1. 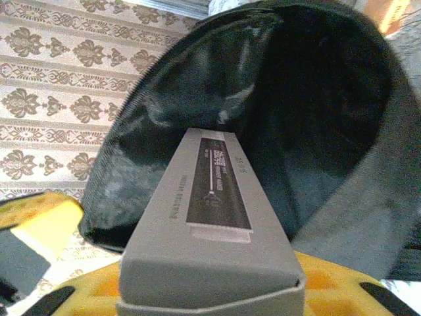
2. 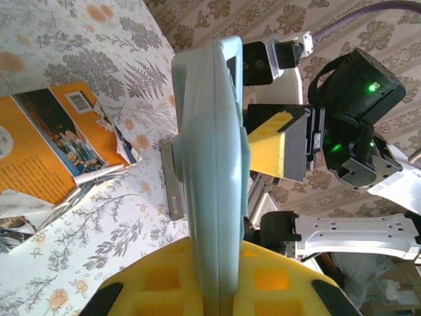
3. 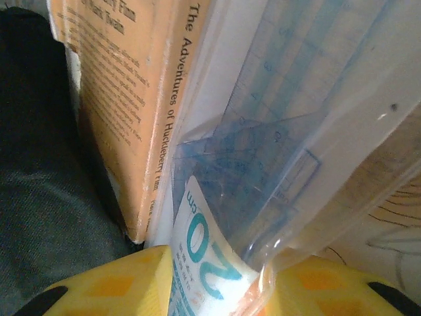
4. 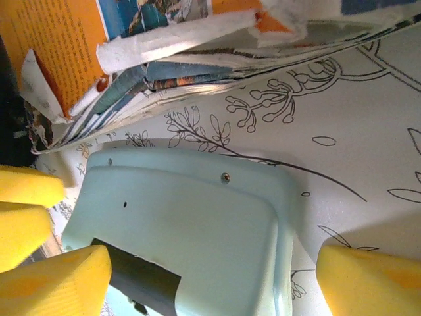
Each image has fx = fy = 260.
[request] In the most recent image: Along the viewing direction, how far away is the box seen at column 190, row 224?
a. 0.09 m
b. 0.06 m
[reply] a. 0.09 m
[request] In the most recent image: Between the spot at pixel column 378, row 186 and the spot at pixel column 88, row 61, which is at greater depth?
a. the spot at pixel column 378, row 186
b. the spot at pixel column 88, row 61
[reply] b. the spot at pixel column 88, row 61
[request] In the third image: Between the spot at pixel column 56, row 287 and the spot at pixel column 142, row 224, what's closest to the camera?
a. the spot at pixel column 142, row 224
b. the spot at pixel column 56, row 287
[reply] b. the spot at pixel column 56, row 287
